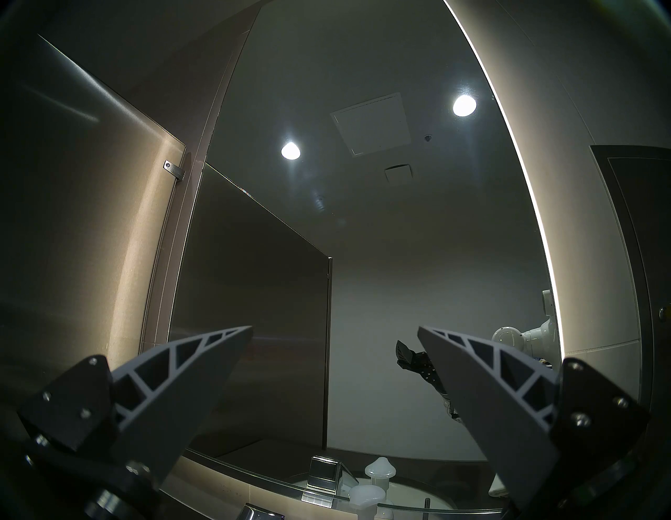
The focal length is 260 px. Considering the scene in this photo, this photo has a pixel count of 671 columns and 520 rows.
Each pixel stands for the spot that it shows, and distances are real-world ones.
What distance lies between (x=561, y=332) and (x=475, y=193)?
7.116ft

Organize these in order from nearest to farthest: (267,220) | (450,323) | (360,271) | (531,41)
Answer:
(531,41)
(267,220)
(450,323)
(360,271)

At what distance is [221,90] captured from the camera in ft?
2.287

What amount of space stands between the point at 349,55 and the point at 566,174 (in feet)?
5.272

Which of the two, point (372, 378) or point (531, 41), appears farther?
point (372, 378)

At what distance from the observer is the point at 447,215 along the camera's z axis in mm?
2154

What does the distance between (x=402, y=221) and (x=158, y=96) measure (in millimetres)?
1964

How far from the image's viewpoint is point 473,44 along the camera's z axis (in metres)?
0.464

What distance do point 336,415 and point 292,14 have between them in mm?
2795

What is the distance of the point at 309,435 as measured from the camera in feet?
3.748

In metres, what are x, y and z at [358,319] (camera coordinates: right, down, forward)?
(0.211, 0.499, 2.172)

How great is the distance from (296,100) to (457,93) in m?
1.116

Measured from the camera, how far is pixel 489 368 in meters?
0.070

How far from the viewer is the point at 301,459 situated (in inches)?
32.31

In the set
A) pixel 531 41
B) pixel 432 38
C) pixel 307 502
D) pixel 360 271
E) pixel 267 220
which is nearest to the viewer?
pixel 307 502

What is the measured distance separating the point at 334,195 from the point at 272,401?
1.896 metres

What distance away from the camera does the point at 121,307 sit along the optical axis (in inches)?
20.28

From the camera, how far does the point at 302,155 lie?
2.055m

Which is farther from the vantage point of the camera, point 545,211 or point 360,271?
point 360,271

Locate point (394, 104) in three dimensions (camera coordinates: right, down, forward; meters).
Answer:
(0.417, -1.087, 1.666)

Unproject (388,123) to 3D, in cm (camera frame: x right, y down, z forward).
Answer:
(39.6, -101.1, 179.1)

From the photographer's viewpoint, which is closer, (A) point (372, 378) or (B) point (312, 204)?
(A) point (372, 378)

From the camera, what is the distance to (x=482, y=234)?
79.08 inches
